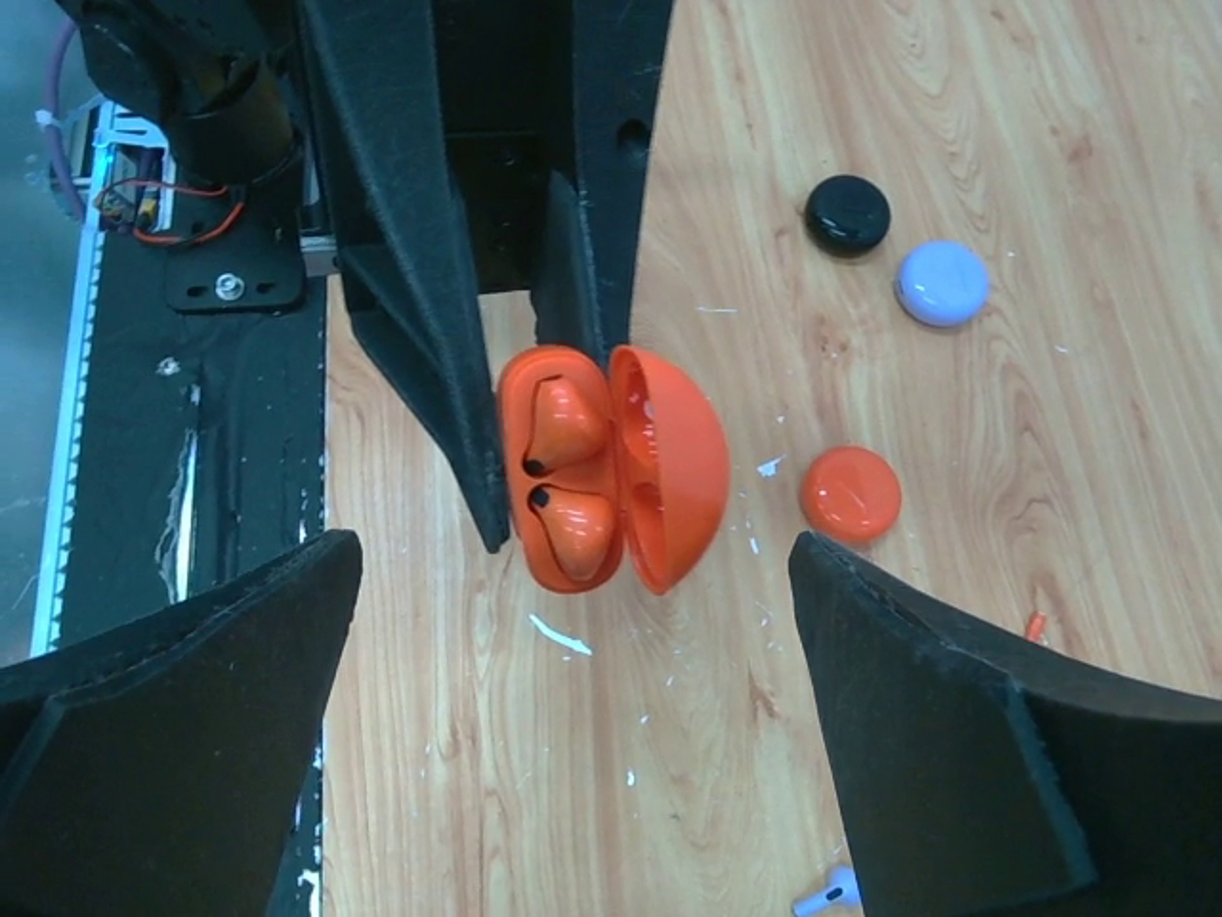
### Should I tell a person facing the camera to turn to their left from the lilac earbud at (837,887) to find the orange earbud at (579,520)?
No.

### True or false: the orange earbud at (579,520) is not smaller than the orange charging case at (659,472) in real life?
False.

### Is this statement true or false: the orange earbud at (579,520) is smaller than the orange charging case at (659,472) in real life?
True.

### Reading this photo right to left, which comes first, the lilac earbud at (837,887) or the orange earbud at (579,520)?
The lilac earbud.

